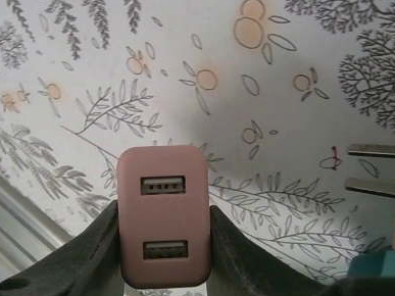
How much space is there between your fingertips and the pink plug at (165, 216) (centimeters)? 3 cm
